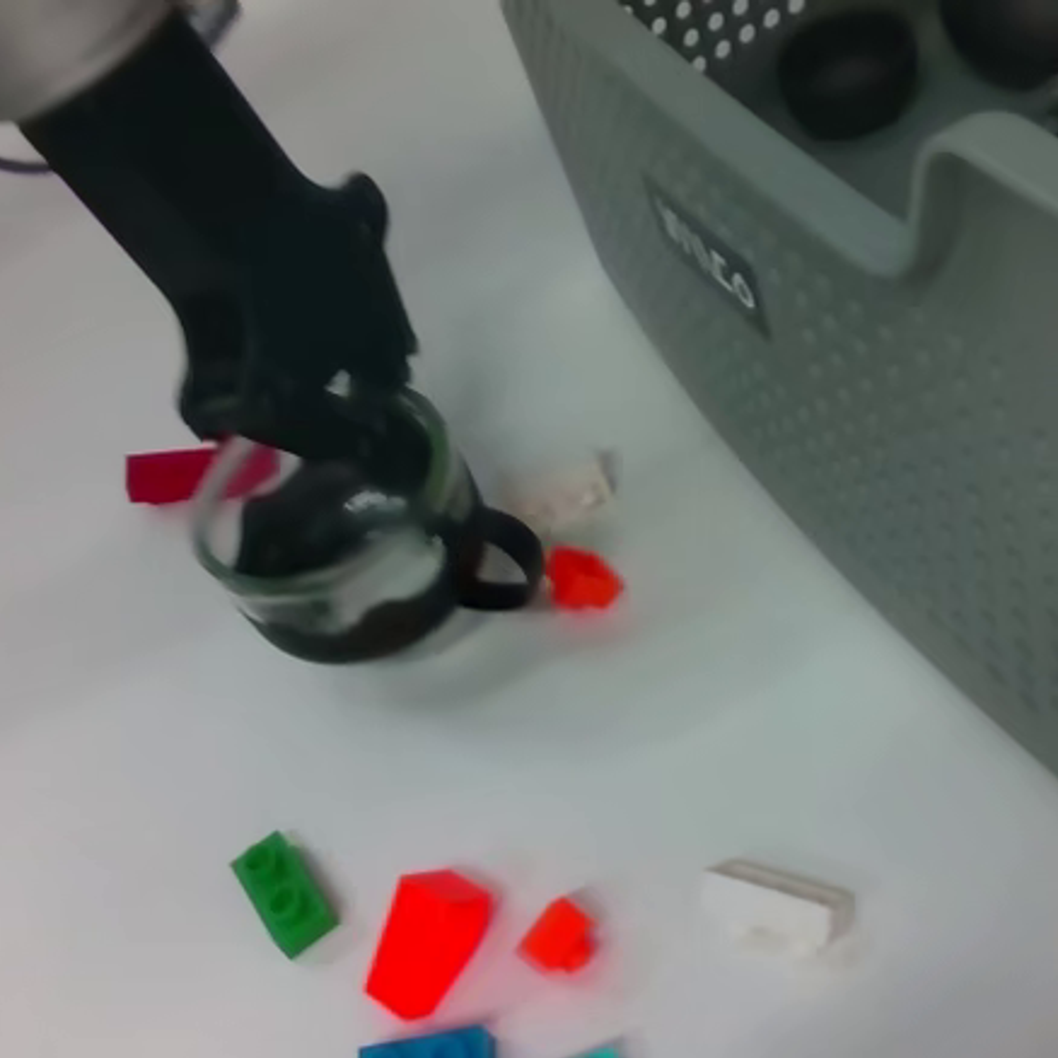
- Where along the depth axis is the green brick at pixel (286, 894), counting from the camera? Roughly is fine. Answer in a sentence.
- The distance from the camera to the green brick at pixel (286, 894) is 38 cm.
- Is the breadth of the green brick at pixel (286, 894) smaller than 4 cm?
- Yes
